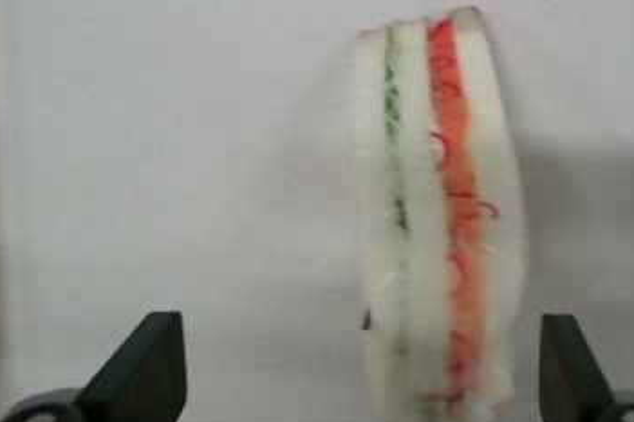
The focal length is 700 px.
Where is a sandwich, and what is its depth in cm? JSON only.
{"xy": [439, 246], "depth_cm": 20.5}
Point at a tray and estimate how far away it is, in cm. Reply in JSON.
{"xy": [109, 27], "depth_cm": 27.2}
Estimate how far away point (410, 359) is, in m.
0.20
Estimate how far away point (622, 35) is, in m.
0.26
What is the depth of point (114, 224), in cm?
28.3
